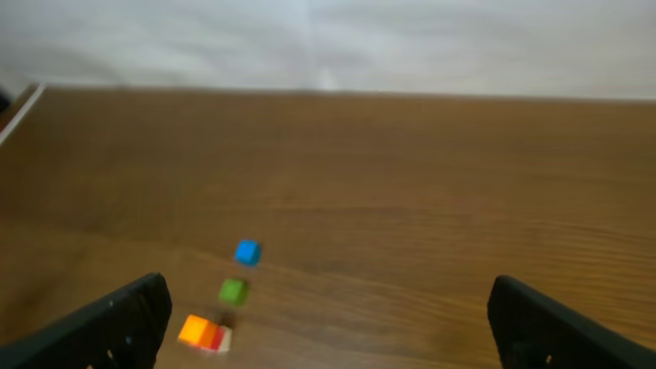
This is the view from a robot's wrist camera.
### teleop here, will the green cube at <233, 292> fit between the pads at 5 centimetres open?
yep

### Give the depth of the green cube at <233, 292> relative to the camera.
45.0 centimetres

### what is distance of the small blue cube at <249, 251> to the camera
48.5 centimetres

